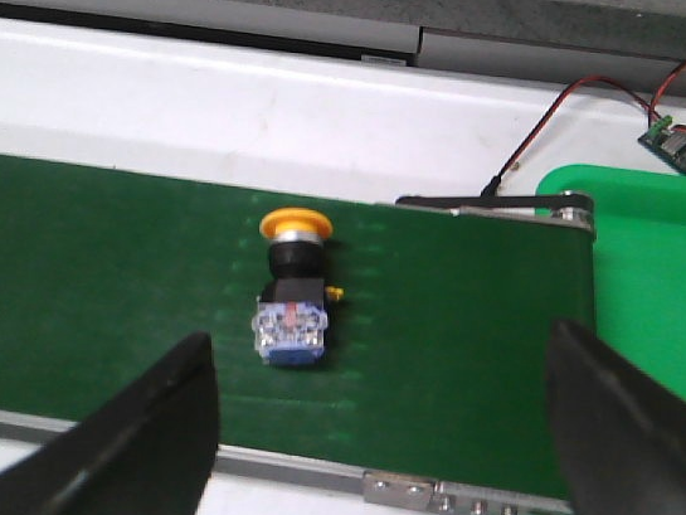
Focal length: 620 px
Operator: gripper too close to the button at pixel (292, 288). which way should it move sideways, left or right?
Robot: right
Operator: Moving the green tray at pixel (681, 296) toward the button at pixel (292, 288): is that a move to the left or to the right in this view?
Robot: left
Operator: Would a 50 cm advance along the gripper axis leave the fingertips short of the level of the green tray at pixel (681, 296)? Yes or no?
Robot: No
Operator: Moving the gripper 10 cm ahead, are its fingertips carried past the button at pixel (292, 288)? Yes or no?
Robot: No
